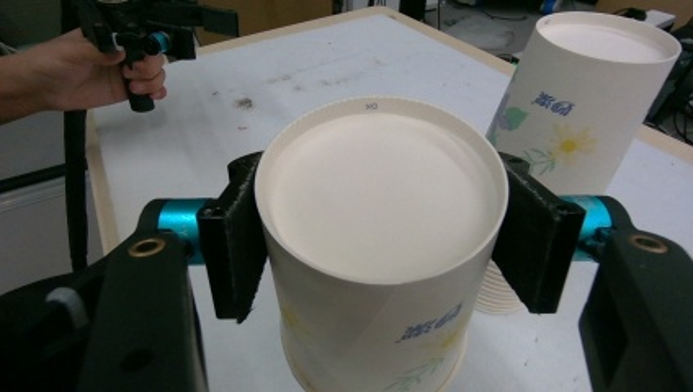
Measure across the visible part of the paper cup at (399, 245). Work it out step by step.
Actual span: about 4.8 cm
Endpoints: (268, 245), (492, 245)
Span in the image = 492 - 268 = 224 px
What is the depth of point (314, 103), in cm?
44.5
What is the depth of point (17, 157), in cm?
131.3
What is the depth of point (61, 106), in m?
0.344
